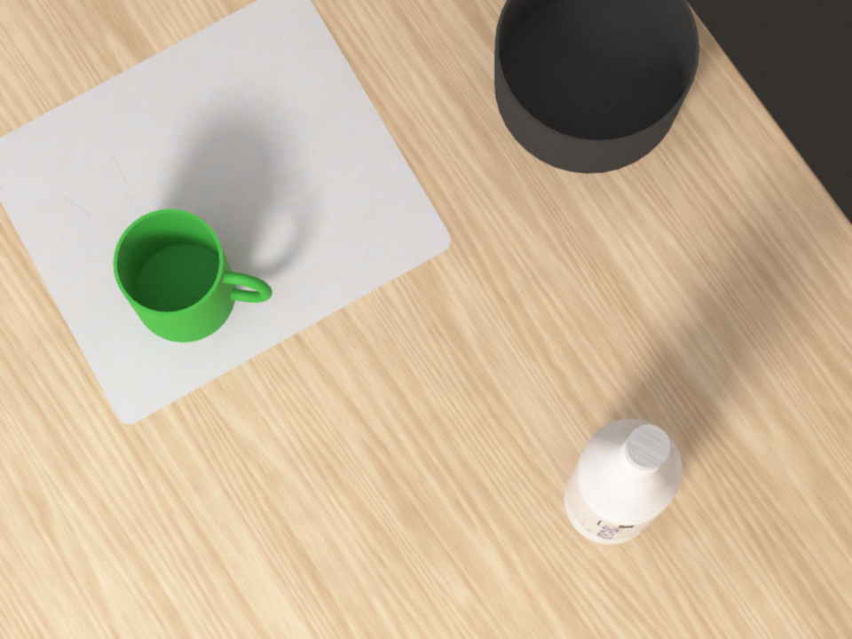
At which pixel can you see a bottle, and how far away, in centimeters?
(622,481), 141.0 centimeters

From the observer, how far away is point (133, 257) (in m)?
1.631

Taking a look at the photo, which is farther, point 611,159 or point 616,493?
point 611,159

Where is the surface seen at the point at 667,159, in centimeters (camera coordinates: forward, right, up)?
(170.1, 21.0, 13.9)

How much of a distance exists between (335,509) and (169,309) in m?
0.223

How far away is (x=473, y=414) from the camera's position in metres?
1.653

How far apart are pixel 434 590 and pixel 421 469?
102 mm

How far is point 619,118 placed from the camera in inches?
67.10

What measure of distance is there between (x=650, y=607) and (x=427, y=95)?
1.582ft

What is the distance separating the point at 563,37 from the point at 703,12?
923 millimetres

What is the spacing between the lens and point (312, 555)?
1629mm

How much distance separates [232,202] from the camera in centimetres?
169.2

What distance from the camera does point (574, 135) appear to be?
170.1 centimetres

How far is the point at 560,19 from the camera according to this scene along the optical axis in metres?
1.724

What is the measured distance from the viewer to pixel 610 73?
5.620ft

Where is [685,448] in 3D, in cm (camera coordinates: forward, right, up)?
(164.7, 21.9, -10.9)

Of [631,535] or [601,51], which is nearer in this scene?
[631,535]

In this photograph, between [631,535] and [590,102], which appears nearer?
[631,535]
